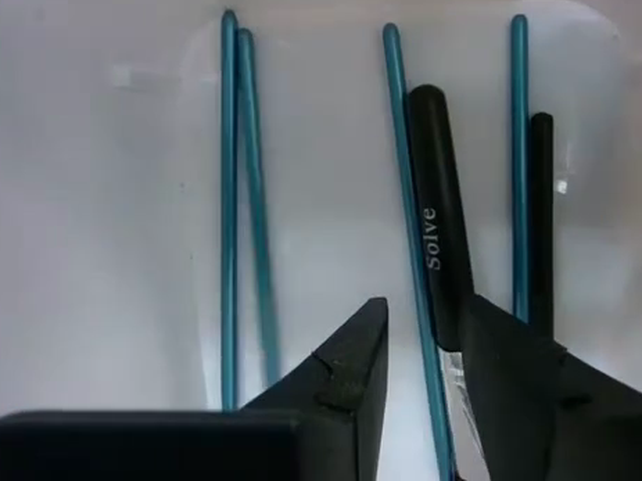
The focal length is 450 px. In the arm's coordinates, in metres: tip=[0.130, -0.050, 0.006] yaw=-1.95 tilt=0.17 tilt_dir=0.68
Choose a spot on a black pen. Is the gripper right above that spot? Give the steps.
Black pen: pixel (436, 219)
Going straight down, the gripper lands at: (426, 297)
Error right in the picture ≈ 0.002 m
Error up in the picture ≈ 0.021 m
Picture right, in the arm's axes = (cos(yaw), sin(yaw)) = (cos(-1.95), sin(-1.95)) = (-0.370, -0.929)
Picture up, in the arm's axes = (-sin(yaw), cos(yaw)) = (0.929, -0.370)
Move = error right × picture right + error up × picture up = 0.002 × (-0.370, -0.929) + 0.021 × (0.929, -0.370) = (0.019, -0.010) m
New position = tip + move = (0.130, -0.050) + (0.019, -0.010) = (0.149, -0.060) m
Distance to move = √(0.019² + (-0.010)²) = 0.021 m
Lined up (within 0.02 m)? 0.021 ≥ 0.02, so no
